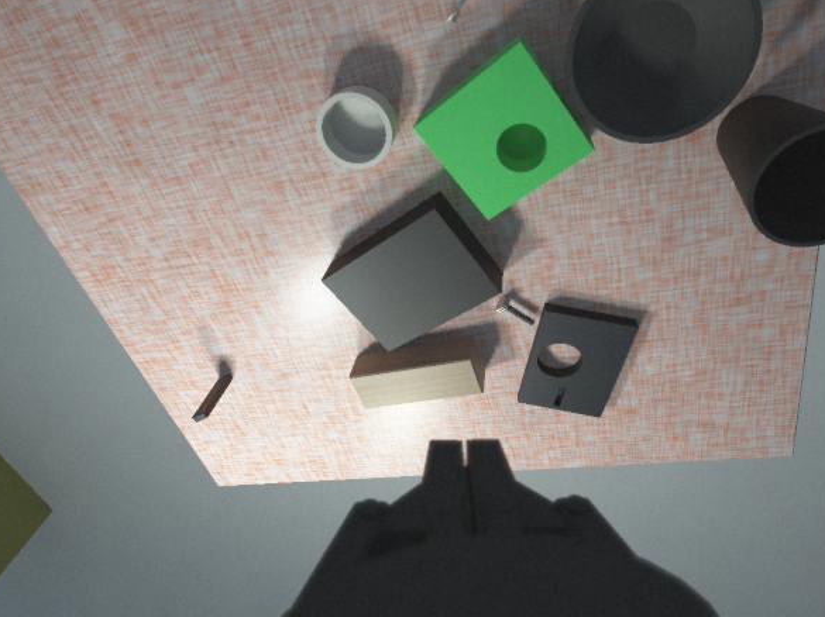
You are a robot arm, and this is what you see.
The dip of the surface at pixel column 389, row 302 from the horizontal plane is 0 degrees.
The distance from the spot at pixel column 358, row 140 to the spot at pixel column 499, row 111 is 11.5 cm.
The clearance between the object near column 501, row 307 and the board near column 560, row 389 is 0.5 cm.
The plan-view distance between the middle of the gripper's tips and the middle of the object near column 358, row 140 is 10.7 cm.
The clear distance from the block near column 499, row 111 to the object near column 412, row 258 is 2.5 cm.
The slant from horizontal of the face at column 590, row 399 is 0 degrees.
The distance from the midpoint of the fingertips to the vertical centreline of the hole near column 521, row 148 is 2.1 cm.
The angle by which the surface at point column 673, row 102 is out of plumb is 49 degrees.
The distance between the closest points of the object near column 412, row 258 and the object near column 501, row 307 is 2.0 cm.
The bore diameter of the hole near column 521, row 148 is 3.6 cm.
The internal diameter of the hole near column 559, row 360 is 4.1 cm.
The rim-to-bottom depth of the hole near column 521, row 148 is 2.6 cm.
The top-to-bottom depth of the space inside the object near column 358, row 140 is 1.9 cm.
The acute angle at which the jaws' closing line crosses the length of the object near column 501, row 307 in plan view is 32 degrees.
